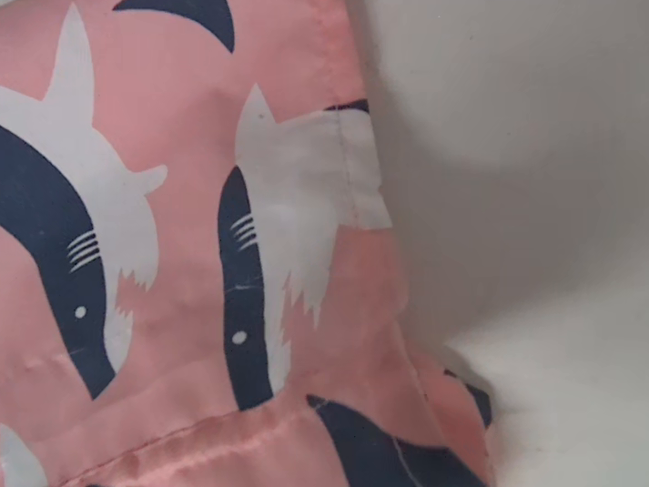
* **measured depth of point (620, 159):** 0.18 m.
* **lens-to-point (216, 408) distance:** 0.16 m.
* **range to point (327, 302):** 0.16 m.
* **point (65, 160) camera distance:** 0.20 m.
* **depth of point (153, 461):** 0.16 m.
* **point (227, 167) distance to camera:** 0.19 m.
* **point (555, 339) distance to camera:** 0.17 m.
